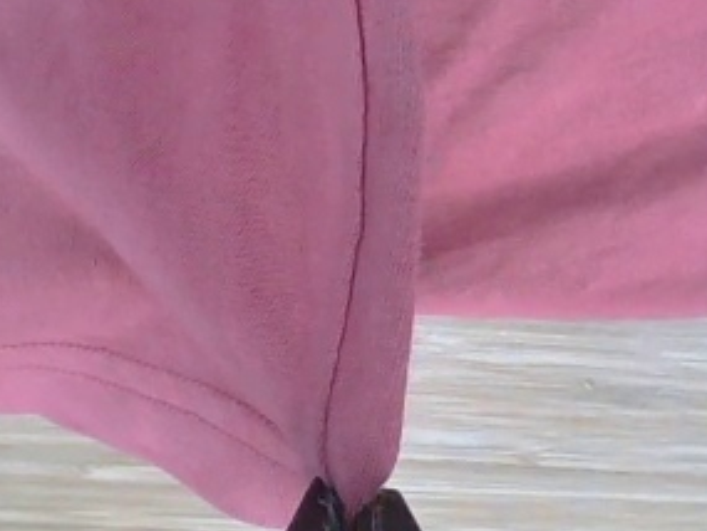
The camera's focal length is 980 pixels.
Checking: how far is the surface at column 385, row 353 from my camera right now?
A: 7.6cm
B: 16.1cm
B
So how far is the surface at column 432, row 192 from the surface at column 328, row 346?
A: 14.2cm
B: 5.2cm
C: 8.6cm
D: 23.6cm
C
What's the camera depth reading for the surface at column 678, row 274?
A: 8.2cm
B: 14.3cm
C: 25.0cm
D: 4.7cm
C
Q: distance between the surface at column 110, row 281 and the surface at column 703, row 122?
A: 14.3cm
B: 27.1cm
A
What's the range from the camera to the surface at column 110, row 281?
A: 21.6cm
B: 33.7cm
A
